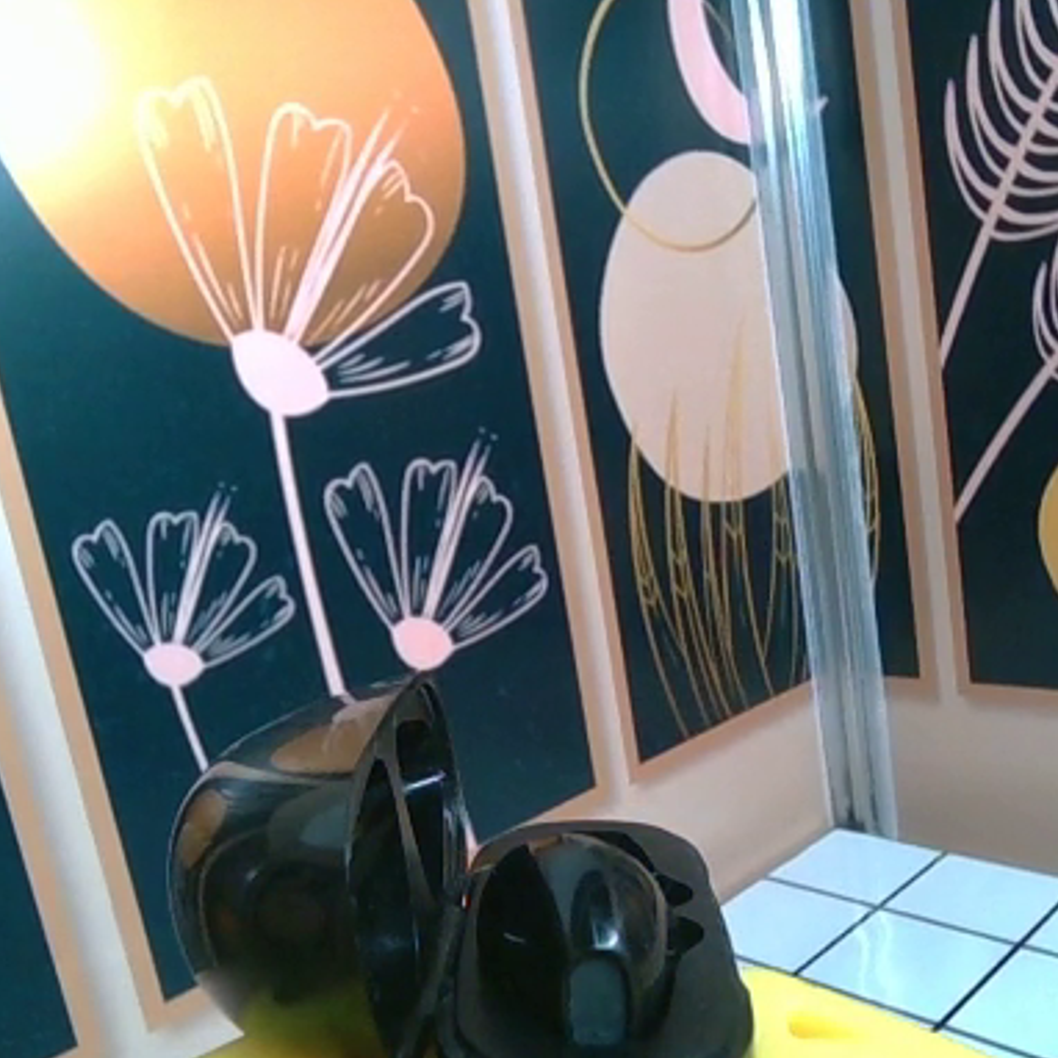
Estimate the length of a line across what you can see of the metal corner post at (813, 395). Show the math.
Physical span ~ 5.5 cm
Endpoints: (783, 399), (854, 390)
Span in pixels = sqrt((854 - 783)**2 + (399 - 390)**2) = 72 px
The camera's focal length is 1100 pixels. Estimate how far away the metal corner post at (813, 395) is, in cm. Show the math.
Depth = focal length * physical span / span in pixels = 1100 * 5.5 / 72 = 84.0 cm
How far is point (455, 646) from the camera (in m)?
0.658
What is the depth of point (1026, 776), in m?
0.833
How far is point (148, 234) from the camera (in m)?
0.522
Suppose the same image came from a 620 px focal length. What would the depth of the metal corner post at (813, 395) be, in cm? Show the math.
Depth = focal length * physical span / span in pixels = 620 * 5.5 / 72 = 47.4 cm
